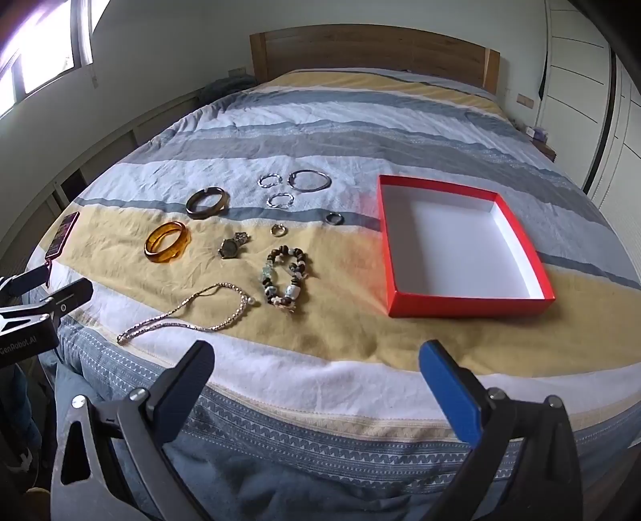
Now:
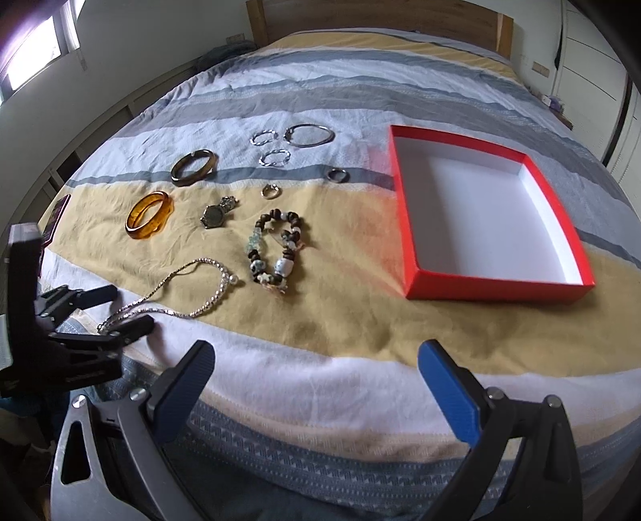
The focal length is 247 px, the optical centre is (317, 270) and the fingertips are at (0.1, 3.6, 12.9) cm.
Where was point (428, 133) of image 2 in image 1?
[412, 181]
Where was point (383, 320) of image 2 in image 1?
[371, 333]
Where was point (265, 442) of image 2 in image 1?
[279, 428]
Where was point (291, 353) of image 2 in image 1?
[299, 357]
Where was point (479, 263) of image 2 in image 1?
[451, 286]
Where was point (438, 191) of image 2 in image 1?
[417, 231]
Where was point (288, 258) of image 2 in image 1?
[296, 285]
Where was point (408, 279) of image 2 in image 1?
[389, 300]
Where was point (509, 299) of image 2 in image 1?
[476, 315]
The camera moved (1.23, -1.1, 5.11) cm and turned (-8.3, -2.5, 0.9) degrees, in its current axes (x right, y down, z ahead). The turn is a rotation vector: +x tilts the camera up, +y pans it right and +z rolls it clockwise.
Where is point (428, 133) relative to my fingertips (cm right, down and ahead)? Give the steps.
In image 1: (412, 181)
Lens distortion: too large to triangulate
Estimated depth: about 24.1 cm
Right of the camera: about 13.4 cm
Down from the camera: about -16.4 cm
From the fingertips = (right, down, depth) - fingertips = (13.4, -16.4, 24.1) - (0.1, 3.6, 12.9) = (13.3, -20.0, 11.2) cm
Between the fingers? no
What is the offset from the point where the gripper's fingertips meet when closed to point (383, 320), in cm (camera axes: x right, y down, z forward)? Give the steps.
In image 1: (371, 333)
Lens distortion: small
Without the rotation = (371, 333) rotated by (8.3, 2.5, -0.9) degrees = (382, 296)
Disparity in y = 296 - 320 = -24 px
Pixels from centre = 296 - 270 = 26 px
Depth = (focal length * move down - pixels from centre * move ahead) / disparity = (247 * (-1.1) - 26 * 5.11) / (-24) = (-271.7 - 132.86) / (-24) = -404.56 / (-24) = 16.9 cm
Right of the camera: about 4.7 cm
Down from the camera: about 3.6 cm
From the fingertips = (right, down, depth) - fingertips = (4.7, 3.6, 16.9) - (0.1, 3.6, 12.9) = (4.6, 0.0, 4.0) cm
Between the fingers? no
